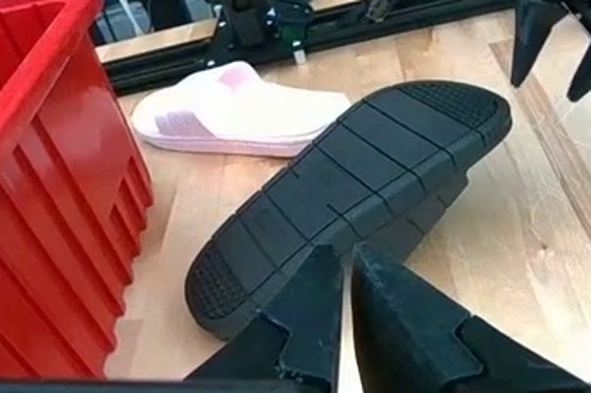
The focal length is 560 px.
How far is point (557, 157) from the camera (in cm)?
44.9
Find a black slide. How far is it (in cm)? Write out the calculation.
Position in the image: (369, 188)
Opposite edges: (211, 331), (482, 90)
Size in pixels = √((482 - 211)² + (331 - 90)²) = 363 px
True size ≈ 25.8 cm
Distance from the camera = focal length × true size / size in pixels = 560 × 25.8 / 363 = 39.8 cm
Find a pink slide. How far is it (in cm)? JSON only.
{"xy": [231, 114], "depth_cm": 56.8}
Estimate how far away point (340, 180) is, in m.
0.392
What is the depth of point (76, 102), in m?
0.399
